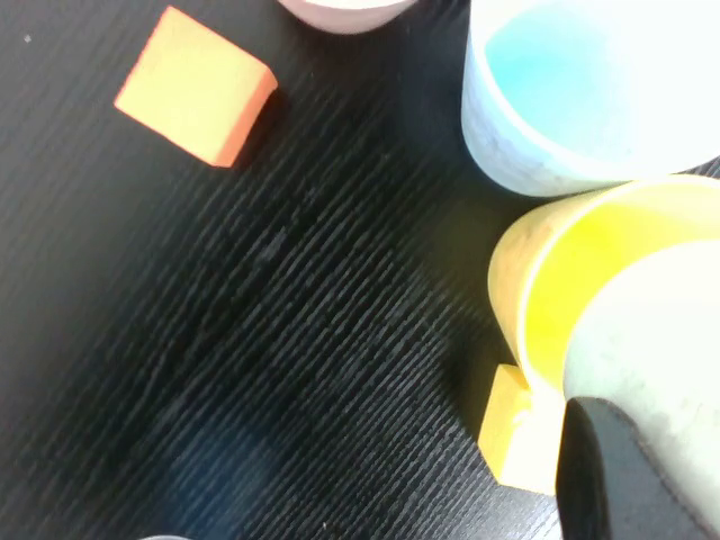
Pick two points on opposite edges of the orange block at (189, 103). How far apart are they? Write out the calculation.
Real size ≈ 3.8 cm
Edge pixels: (168, 140), (228, 40)
Size in the image = sqrt((228 - 168)^2 + (140 - 40)^2) = 117 px
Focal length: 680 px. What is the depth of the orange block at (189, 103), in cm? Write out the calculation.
Distance from the camera = focal length * real size / size in the image = 680 * 3.8 / 117 = 22.1 cm
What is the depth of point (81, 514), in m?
0.28
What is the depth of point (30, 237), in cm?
27.4
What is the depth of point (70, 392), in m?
0.28
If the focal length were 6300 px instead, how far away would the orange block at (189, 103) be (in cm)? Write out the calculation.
Distance from the camera = focal length * real size / size in the image = 6300 * 3.8 / 117 = 204.6 cm
